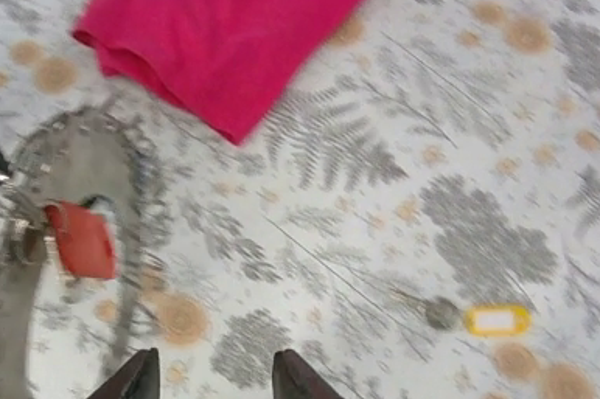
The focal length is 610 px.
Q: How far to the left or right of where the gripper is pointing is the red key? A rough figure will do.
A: left: 3 centimeters
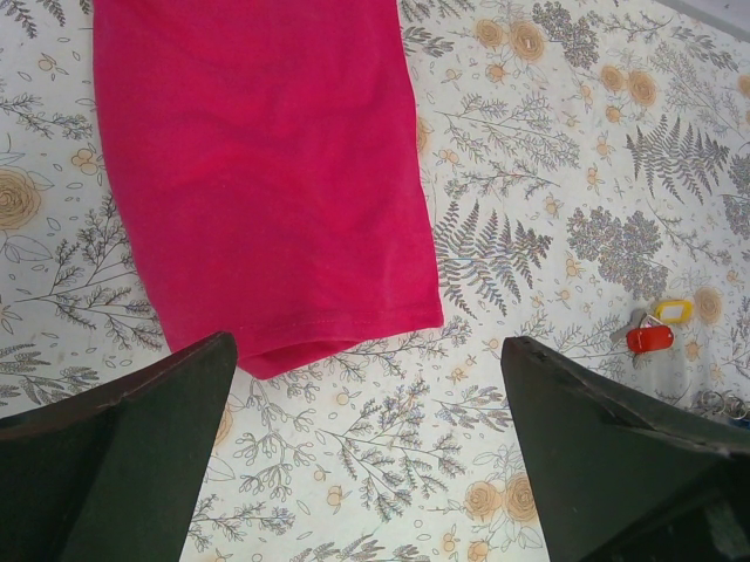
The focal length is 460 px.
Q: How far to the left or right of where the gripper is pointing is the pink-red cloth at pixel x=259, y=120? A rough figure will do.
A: left: 8 centimeters
